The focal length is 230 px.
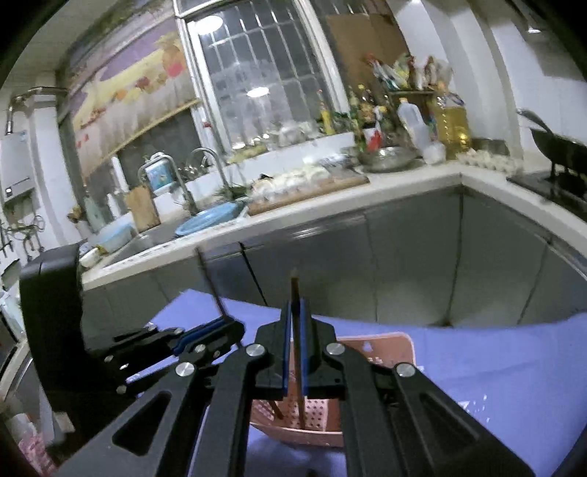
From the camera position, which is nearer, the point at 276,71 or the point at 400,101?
the point at 400,101

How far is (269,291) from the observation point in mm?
738

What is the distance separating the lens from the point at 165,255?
66.7 cm

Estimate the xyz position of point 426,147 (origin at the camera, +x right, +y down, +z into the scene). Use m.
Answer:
(0.533, -0.427, 0.740)

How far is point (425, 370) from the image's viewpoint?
246mm

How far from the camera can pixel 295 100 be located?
43.76 inches

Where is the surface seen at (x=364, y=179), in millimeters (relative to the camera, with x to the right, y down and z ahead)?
(214, -223, 656)

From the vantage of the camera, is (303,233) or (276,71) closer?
(303,233)

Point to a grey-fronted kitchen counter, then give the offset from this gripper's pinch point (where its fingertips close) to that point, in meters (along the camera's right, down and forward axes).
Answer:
(403, 183), offset (0.318, -0.238, 0.463)

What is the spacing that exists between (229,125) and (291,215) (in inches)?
35.38

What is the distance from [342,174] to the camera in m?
0.73

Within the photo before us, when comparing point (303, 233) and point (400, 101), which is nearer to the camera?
point (303, 233)

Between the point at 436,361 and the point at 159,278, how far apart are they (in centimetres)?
84.4

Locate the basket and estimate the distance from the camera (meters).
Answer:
(371, 348), 0.205 meters

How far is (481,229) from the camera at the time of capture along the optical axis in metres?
0.53

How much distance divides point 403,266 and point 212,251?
2.070ft

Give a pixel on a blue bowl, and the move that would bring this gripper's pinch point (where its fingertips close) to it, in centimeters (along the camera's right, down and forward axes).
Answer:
(208, 219), offset (-32.7, -15.5, 67.1)

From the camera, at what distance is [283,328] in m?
0.10

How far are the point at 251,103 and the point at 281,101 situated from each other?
179mm

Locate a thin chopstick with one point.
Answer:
[213, 289]

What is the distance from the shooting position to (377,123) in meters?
0.90
